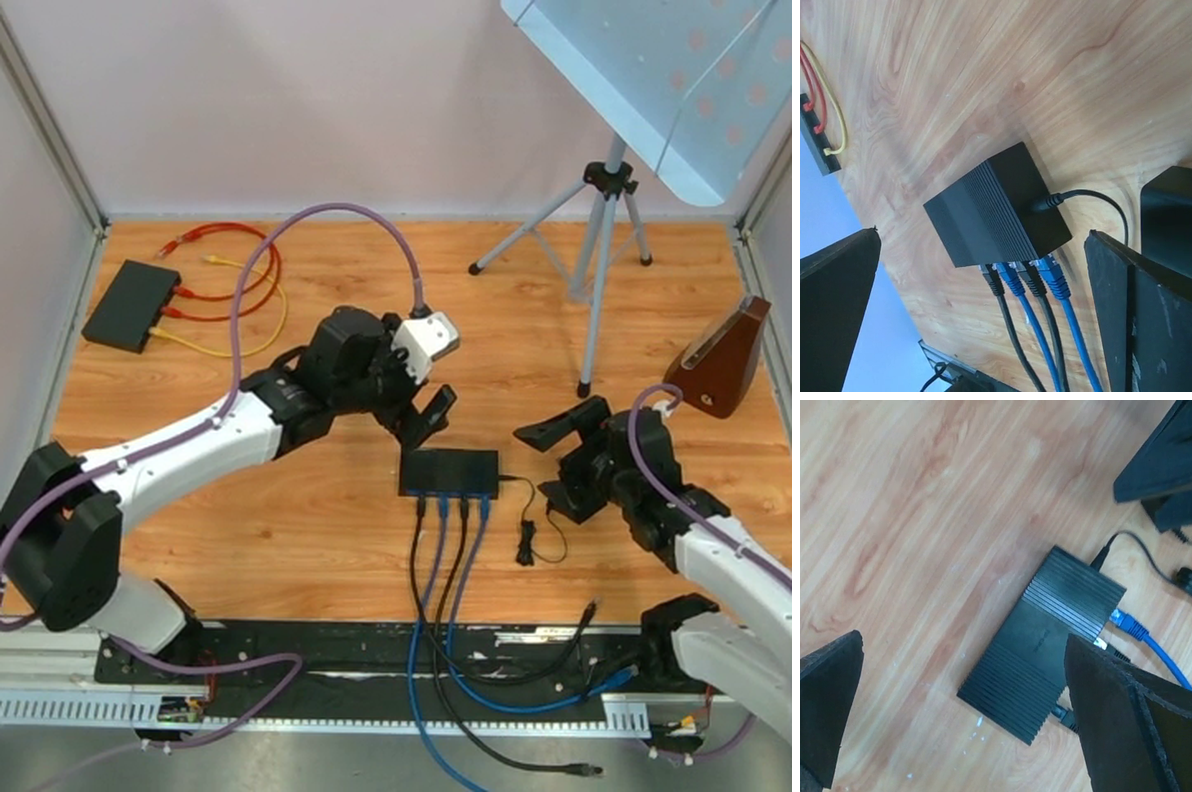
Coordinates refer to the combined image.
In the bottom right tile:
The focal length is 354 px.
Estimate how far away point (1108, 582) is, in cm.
26.8
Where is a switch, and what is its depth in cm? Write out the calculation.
Position in the image: (1055, 637)
Edge pixels: (992, 720), (1092, 568)
Size in pixels = √((1092 - 992)² + (720 - 568)²) = 182 px
Physical size ≈ 13.7 cm
Depth = focal length · physical size / size in pixels = 354 · 13.7 / 182 = 26.6 cm
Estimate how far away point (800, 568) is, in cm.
30.6
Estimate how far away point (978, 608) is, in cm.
29.7
